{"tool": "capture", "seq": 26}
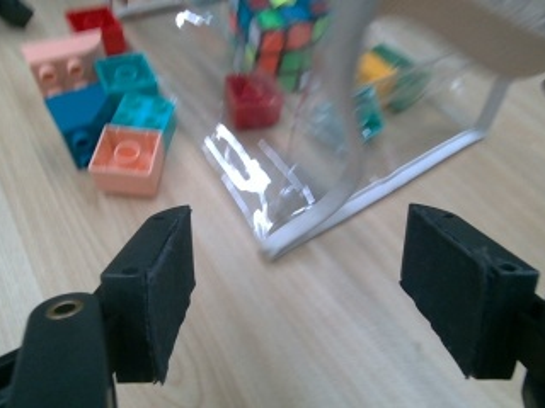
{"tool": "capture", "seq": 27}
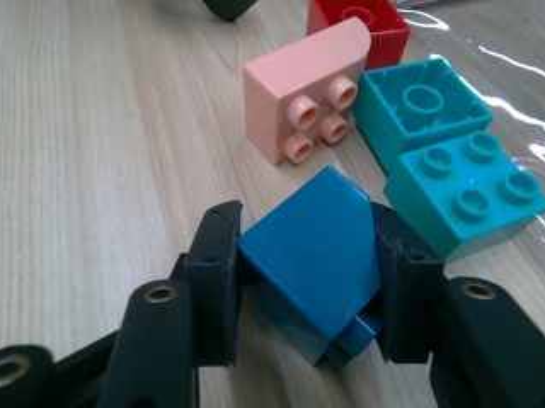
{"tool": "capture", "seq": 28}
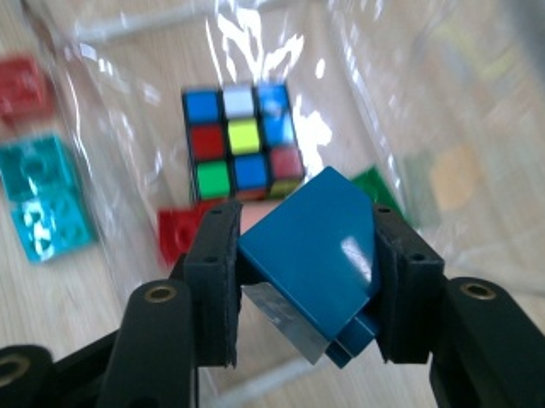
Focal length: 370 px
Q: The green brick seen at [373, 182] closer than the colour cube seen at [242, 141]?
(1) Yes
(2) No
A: (2) No
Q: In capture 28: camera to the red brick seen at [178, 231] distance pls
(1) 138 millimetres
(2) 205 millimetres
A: (2) 205 millimetres
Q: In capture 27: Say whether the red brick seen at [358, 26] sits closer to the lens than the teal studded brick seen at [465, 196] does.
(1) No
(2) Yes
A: (1) No
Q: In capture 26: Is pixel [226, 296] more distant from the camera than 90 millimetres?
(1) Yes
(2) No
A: (1) Yes
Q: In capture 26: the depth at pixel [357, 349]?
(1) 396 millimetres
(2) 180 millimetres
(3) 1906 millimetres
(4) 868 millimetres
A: (2) 180 millimetres
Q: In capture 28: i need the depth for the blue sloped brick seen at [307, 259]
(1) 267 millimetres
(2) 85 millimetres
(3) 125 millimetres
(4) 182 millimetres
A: (2) 85 millimetres
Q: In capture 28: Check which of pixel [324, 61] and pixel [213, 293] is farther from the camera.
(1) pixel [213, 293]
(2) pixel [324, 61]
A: (2) pixel [324, 61]
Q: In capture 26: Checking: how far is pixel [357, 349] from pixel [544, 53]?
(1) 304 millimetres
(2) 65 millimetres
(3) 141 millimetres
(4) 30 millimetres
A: (3) 141 millimetres
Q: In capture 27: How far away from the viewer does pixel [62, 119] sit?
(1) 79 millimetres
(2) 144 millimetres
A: (2) 144 millimetres
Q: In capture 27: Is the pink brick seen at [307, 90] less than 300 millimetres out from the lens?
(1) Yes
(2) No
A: (1) Yes
